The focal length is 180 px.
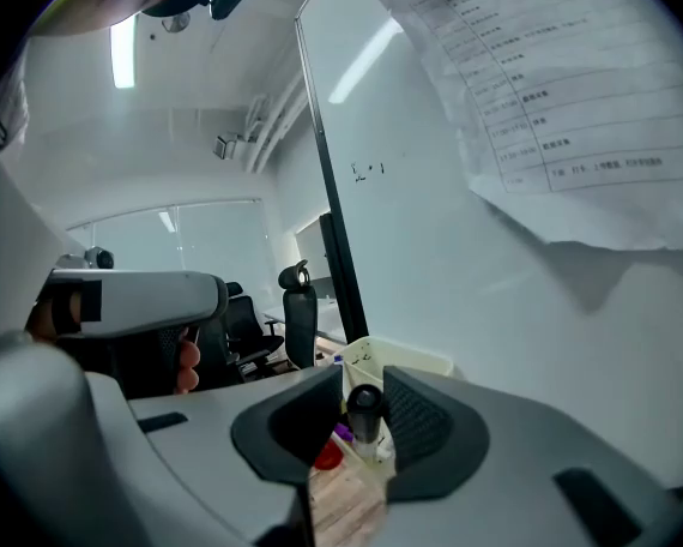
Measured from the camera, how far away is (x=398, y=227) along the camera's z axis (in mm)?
155

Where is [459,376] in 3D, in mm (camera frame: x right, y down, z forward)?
(101, 89, 124)

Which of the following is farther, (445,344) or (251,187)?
(251,187)

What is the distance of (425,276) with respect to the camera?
0.463 feet

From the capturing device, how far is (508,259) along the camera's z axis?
86 mm

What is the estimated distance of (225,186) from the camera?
214.4 cm

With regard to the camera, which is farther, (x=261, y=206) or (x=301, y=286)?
(x=261, y=206)

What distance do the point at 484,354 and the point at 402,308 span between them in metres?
0.085

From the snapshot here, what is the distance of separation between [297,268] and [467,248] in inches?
38.38

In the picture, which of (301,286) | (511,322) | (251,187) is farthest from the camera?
(251,187)

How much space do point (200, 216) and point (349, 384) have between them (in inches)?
104.39

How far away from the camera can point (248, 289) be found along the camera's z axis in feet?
7.289

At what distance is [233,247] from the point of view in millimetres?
2161

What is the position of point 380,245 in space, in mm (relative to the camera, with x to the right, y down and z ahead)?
(39, -29, 178)

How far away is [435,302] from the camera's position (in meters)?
0.138

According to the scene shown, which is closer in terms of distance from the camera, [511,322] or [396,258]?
[511,322]

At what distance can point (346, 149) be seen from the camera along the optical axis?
187 millimetres

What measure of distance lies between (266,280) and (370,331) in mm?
2387

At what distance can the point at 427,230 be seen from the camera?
0.132 meters

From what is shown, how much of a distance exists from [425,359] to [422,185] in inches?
5.96

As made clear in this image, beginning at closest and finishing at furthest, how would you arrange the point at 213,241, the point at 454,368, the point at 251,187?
the point at 454,368 → the point at 213,241 → the point at 251,187

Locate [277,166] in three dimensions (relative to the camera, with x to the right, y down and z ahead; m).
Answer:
(-0.965, -1.583, 2.439)

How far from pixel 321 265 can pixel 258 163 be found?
1675 millimetres
